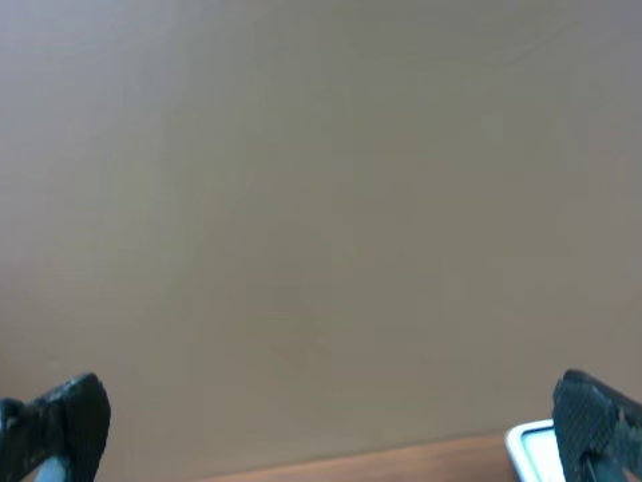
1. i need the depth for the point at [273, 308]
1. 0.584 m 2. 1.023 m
1. 0.584 m
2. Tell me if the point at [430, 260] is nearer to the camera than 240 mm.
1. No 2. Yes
1. No
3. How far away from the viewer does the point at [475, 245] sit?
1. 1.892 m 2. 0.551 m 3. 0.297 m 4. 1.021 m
2. 0.551 m
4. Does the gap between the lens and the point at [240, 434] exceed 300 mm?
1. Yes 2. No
1. Yes
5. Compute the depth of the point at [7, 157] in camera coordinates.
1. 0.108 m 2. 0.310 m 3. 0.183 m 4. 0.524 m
4. 0.524 m
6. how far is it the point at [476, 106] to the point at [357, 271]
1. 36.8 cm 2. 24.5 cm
2. 24.5 cm
